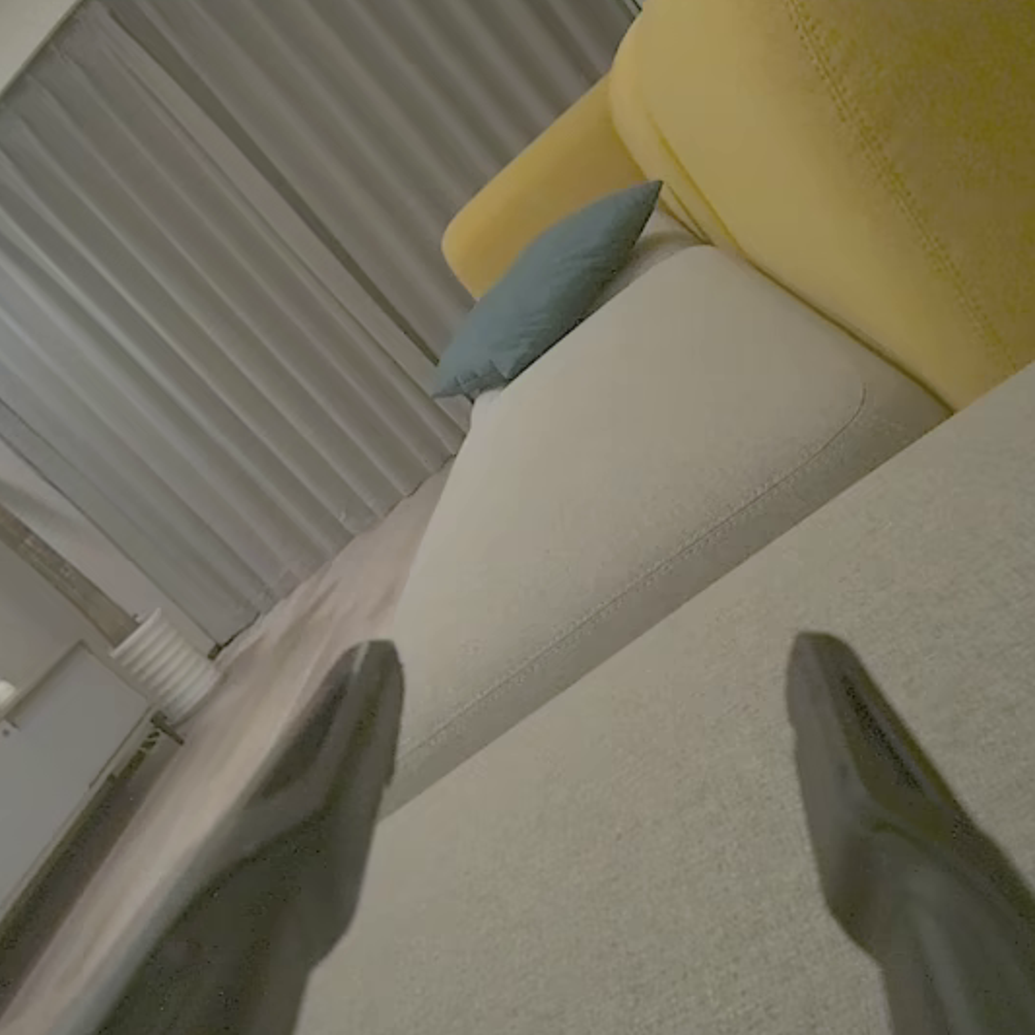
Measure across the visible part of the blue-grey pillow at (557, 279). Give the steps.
Actual size ≈ 52.9 cm
Edges: (451, 395), (646, 183)
Size in the image = √((646 − 451)² + (395 − 183)²) = 288 px
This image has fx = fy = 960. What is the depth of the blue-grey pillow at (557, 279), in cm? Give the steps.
Depth = focal length × actual size ÷ size in the image = 960 × 52.9 ÷ 288 = 176.3 cm
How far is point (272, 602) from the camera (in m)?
4.285
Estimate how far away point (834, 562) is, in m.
0.408
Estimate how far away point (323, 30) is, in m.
3.381
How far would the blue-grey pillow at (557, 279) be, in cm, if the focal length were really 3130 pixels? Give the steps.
Depth = focal length × actual size ÷ size in the image = 3130 × 52.9 ÷ 288 = 574.9 cm
